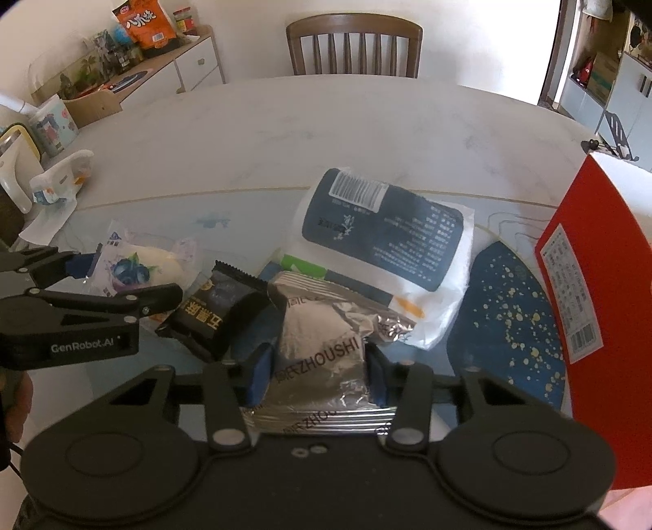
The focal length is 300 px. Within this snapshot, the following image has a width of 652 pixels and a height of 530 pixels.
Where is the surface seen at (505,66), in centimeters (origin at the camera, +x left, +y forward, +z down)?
(-70.8, 77.5, -80.5)

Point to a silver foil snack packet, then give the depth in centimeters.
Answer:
[322, 351], 12.5 centimeters

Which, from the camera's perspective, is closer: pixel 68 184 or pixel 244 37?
pixel 68 184

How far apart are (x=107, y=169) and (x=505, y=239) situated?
19.90 inches

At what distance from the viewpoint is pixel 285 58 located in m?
0.908

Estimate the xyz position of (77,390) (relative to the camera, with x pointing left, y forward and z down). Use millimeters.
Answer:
(201, 180, 93)

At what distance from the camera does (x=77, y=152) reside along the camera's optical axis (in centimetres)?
28.6

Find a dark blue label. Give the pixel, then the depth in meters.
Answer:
[383, 241], 0.166 meters

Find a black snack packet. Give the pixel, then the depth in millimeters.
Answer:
(216, 310), 175 millimeters

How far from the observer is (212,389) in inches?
2.92

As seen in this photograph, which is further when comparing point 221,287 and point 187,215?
point 187,215

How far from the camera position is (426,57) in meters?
0.838

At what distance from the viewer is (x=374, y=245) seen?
169mm

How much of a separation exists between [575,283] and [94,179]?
22.23 inches

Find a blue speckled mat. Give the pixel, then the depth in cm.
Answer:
[509,306], 19.4 cm

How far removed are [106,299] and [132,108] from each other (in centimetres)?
57.4

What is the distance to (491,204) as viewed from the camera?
0.816 ft

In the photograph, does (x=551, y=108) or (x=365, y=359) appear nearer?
(x=365, y=359)

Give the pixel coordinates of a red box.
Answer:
(591, 285)

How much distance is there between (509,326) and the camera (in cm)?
18.6

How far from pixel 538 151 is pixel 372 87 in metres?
0.258

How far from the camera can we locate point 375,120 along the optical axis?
33.4 centimetres
